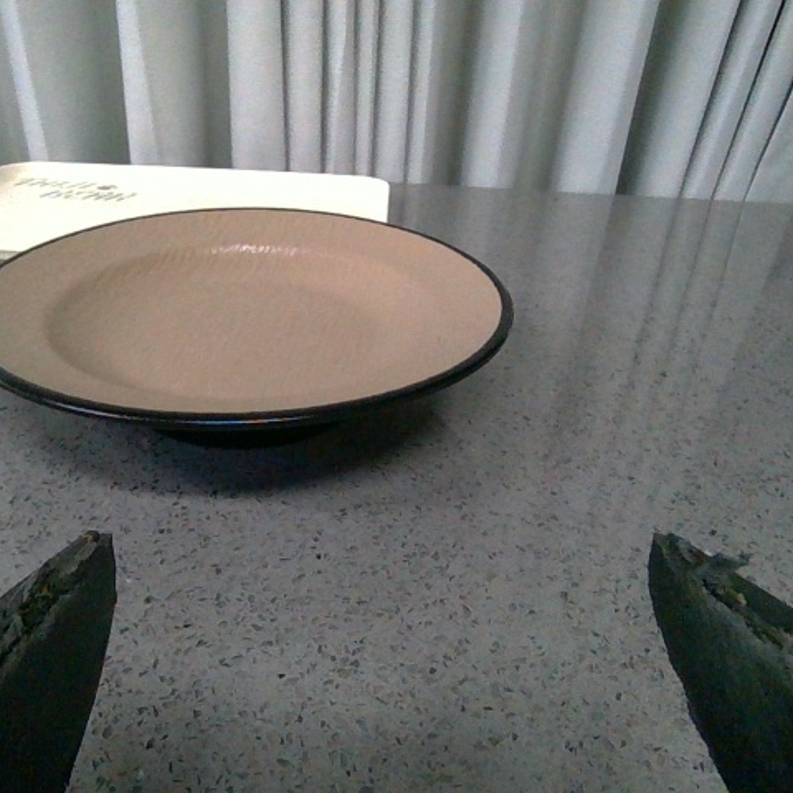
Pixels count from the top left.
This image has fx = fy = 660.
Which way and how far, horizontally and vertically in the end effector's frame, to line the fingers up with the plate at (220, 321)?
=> left by 0.054m / down by 0.054m
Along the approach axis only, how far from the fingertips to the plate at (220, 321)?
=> 0.217m
